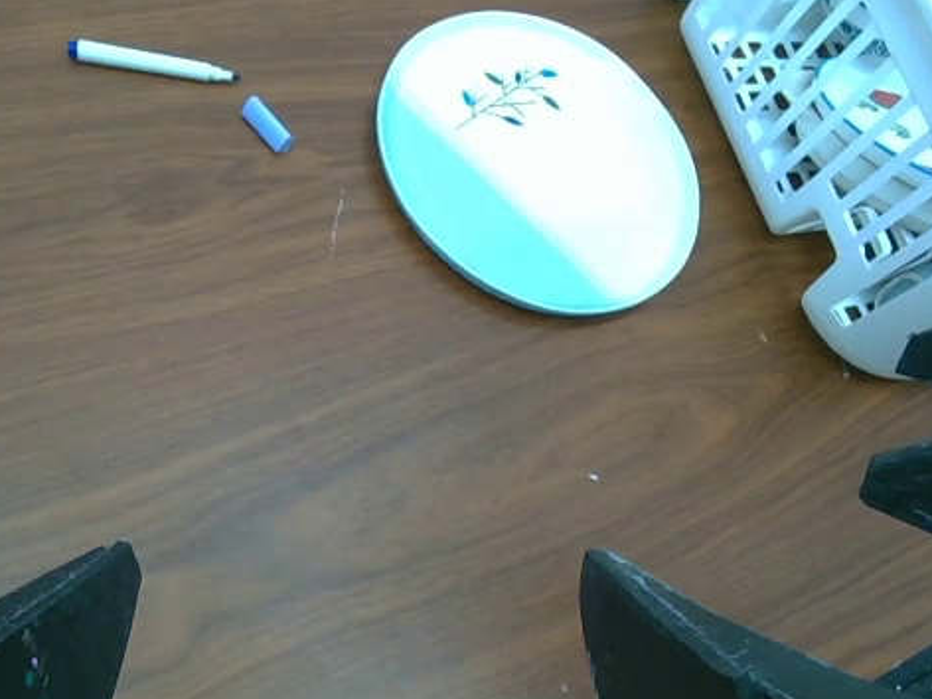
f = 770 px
With respect to the fingers, the white pen at (93, 52) is located on the left.
The white pen at (93, 52) lies at roughly 39.6cm from the camera.
